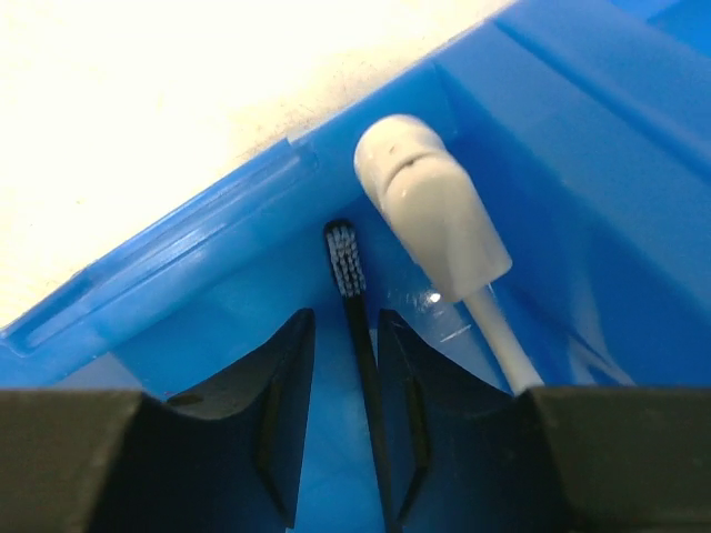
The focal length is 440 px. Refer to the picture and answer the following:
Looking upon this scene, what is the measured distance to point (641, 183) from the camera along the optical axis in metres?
0.054

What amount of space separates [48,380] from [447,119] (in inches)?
3.95

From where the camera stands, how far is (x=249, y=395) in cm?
7.4

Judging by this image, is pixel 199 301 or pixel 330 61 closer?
pixel 330 61

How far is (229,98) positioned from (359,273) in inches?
2.55

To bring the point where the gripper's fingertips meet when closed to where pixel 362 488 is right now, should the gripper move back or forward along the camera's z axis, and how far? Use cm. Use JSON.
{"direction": "forward", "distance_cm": 3.1}

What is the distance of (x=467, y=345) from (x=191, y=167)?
0.111 metres

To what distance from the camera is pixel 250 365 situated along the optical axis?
9.3 cm

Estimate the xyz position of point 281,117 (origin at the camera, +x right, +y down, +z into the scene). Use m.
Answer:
(-0.021, -0.044, 0.130)

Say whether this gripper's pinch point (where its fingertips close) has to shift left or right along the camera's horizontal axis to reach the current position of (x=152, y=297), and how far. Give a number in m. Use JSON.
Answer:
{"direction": "left", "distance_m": 0.038}

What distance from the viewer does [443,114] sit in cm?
8.1

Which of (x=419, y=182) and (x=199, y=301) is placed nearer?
(x=419, y=182)

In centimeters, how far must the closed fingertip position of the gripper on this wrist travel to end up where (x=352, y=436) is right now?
5.3

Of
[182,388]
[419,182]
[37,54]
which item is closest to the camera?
[419,182]

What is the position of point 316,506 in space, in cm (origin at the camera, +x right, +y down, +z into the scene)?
(-1.6, 10.3, 18.4)

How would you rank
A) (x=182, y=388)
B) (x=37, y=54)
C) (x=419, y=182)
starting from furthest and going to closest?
(x=182, y=388)
(x=37, y=54)
(x=419, y=182)

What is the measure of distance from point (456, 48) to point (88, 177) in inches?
4.44

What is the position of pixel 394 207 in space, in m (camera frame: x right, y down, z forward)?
(0.006, -0.009, 0.066)

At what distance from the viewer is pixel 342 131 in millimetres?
79

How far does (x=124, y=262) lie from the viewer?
8.8cm

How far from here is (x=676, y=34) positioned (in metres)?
0.127

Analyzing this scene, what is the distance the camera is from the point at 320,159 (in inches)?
3.16

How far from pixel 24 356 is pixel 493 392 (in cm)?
9.5

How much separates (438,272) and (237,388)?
1.64 inches

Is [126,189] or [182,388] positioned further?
[182,388]

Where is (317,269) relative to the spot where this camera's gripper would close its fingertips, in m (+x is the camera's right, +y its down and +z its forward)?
(-0.009, -0.017, -0.004)

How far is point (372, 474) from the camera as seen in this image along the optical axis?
17.8 cm
